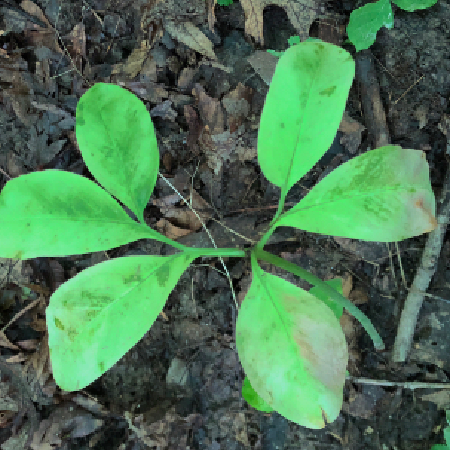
Q1. I need to know which of the green leaflet near 55,219 and the twig near 444,210 is farther from the camera.
A1. The twig.

Q2. Does the camera see the spot at 190,95 at a greater distance than the spot at 20,238? Reply YES or NO.
A2. YES.

Q3. Q: distance between the twig near 444,210 and the arisaema dracontium plant near 143,282? A rough figure will do. Don't use digits.
A3. Twenty-seven centimetres.

Q4. Checking: how far is the arisaema dracontium plant near 143,282 from my camera right now? A rough figure will do. Don't use digits.
A4. Thirty-four centimetres.

Q5. Find the distance between the plant stem near 325,290 and the camera. A rough figure will do. Don't use digits.
A5. Thirty-five centimetres.

